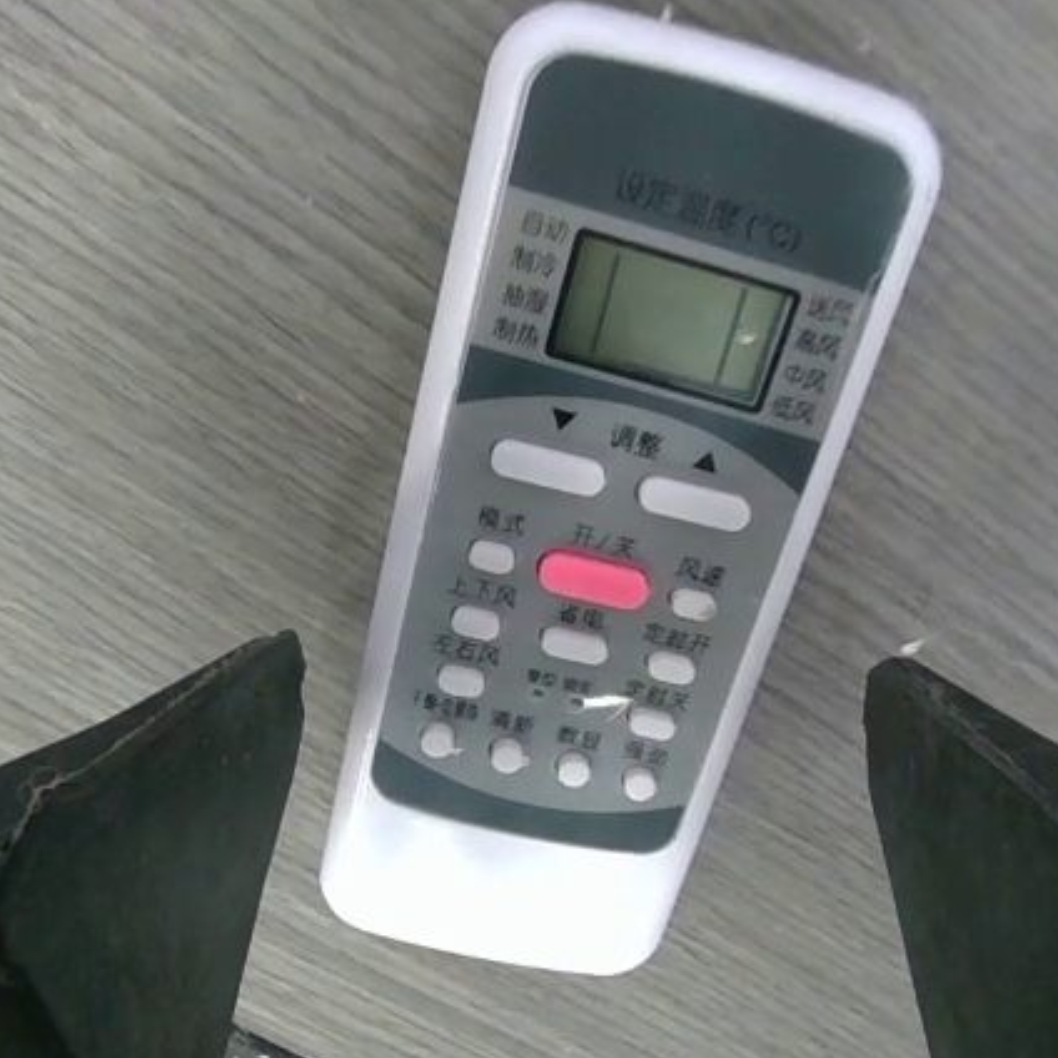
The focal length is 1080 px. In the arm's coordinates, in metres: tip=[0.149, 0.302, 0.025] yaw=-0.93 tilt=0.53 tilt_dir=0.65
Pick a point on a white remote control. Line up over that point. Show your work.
White remote control: at (699, 188)
Going straight down, the gripper lands at: (578, 674)
Gap right in the image ≈ 0.014 m
Gap up in the image ≈ 0.063 m
Image right, in the arm's axes = (cos(yaw), sin(yaw)) = (cos(-0.93), sin(-0.93)) = (0.598, -0.802)
Image up, in the arm's axes = (-sin(yaw), cos(yaw)) = (0.802, 0.598)
Move = gap right * image right + gap up * image up = 0.014 * (0.598, -0.802) + 0.063 * (0.802, 0.598) = (0.059, 0.026) m
New position = tip + move = (0.149, 0.302) + (0.059, 0.026) = (0.208, 0.328) m
Distance to move = sqrt(0.059^2 + 0.026^2) = 0.064 m
Already lined up (within 0.02 m)? 0.064 >= 0.02, so no
